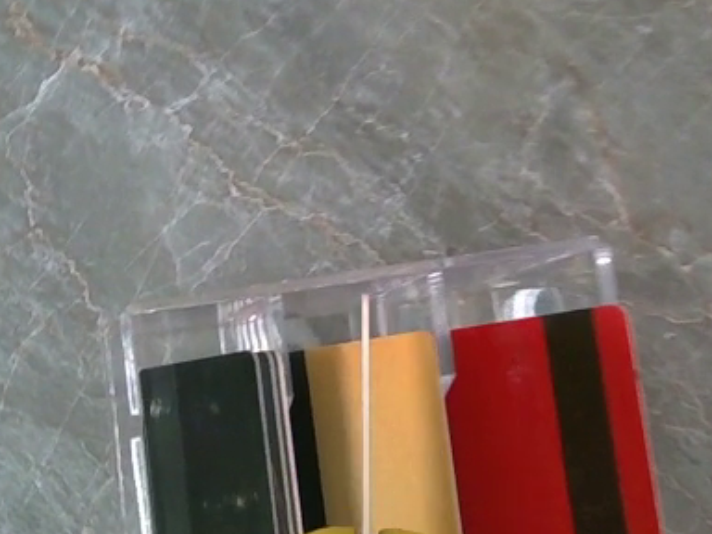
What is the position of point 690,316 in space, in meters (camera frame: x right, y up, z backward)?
(0.096, -0.014, -0.205)

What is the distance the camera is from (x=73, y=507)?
0.193 meters

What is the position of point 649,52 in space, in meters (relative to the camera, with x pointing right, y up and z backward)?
(0.088, 0.064, -0.216)

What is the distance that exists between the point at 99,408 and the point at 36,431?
0.018 meters

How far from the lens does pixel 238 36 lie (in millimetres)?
213

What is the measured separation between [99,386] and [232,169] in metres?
0.070

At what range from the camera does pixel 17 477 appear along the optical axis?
0.193 meters

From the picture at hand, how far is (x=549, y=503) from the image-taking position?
0.140 metres

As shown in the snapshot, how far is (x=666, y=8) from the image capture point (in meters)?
0.218

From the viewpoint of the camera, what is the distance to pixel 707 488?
19.8 cm

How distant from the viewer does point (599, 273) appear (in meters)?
0.206

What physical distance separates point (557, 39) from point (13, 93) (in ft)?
0.517

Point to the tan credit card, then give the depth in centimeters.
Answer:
[406, 432], 14.4 centimeters

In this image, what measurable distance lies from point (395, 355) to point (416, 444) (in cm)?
1.8

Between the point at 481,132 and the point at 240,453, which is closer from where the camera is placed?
the point at 240,453

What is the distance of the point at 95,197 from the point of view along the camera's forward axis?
8.07 inches

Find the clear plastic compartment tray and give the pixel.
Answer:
(175,321)

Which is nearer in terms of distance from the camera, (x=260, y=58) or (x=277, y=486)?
(x=277, y=486)
